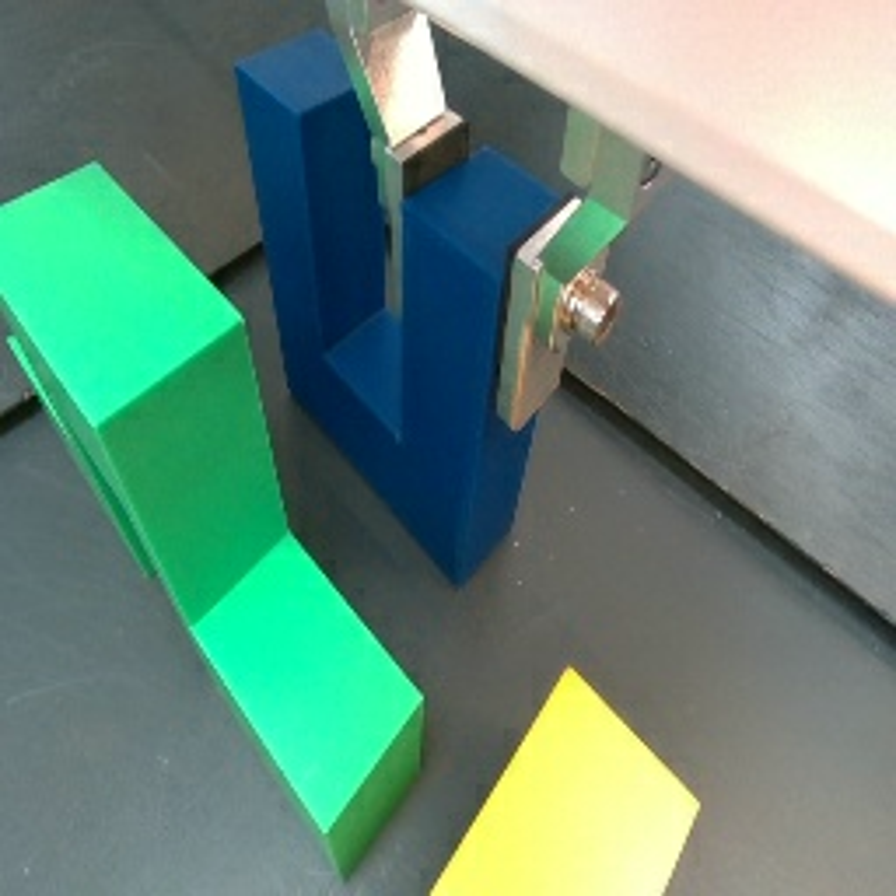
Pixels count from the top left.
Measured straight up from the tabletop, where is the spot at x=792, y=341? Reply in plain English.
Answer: It's 4.3 cm up.
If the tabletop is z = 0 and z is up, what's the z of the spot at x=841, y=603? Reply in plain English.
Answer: It's 0.0 cm up.
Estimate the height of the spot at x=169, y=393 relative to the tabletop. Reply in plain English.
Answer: Its height is 9.6 cm.
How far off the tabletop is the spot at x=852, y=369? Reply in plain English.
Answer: It's 4.5 cm up.
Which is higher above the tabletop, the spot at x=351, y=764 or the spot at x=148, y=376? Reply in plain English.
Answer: It's the spot at x=148, y=376.
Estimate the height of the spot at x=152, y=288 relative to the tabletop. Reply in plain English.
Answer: It's 10.0 cm up.
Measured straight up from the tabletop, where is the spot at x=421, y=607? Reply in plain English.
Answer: Its height is 0.0 cm.
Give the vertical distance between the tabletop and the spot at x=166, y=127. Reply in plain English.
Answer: It's 4.6 cm up.
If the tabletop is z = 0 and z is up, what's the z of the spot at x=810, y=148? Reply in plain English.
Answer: It's 14.2 cm up.
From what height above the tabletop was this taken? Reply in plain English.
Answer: It's 16.9 cm up.
